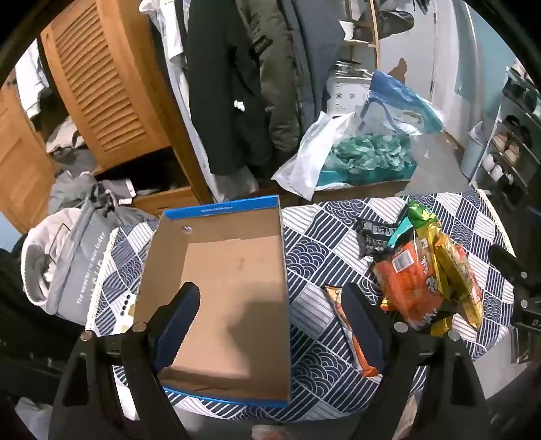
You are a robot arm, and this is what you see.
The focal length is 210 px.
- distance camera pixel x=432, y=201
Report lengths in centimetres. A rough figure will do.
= 39
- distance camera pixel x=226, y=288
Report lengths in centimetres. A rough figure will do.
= 37
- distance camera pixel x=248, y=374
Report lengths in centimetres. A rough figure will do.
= 27
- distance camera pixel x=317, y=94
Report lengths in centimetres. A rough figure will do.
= 46
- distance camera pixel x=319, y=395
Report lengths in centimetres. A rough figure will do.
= 23
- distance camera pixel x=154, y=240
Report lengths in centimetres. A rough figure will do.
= 33
